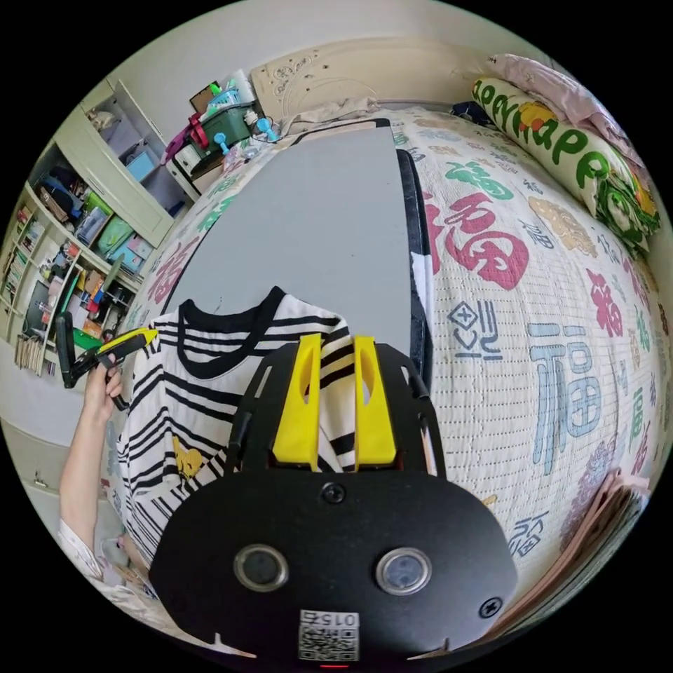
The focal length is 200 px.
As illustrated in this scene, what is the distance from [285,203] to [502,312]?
427 mm

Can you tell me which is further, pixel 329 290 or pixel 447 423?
pixel 329 290

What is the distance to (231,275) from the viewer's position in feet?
1.005

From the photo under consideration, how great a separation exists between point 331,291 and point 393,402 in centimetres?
18.0

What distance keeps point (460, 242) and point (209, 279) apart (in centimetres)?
42.7

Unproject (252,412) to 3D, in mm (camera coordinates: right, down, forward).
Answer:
(-33, 29, 73)

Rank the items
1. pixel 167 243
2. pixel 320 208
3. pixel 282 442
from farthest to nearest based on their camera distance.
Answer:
pixel 167 243 → pixel 320 208 → pixel 282 442

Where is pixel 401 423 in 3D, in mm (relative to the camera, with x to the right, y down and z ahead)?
(25, 31, 68)

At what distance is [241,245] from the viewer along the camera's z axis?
1.102ft

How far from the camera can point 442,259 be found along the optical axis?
0.225 metres

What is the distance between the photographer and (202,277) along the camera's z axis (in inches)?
13.45

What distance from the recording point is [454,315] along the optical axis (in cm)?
19.5

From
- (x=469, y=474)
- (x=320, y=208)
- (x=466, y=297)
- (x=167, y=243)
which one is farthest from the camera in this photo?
(x=167, y=243)

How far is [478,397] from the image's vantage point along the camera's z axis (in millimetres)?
163

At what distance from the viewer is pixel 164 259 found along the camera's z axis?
1.739ft

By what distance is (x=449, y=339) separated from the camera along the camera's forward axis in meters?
0.189

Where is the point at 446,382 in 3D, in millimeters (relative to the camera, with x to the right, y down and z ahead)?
(112, 41, 176)

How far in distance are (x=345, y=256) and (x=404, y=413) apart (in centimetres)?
22.6

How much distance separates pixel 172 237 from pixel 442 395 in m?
1.012

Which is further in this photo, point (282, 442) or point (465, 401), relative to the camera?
point (465, 401)

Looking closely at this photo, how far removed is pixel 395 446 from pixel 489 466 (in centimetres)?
17.6

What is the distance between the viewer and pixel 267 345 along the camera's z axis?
0.223m

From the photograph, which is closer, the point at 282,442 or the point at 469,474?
the point at 282,442
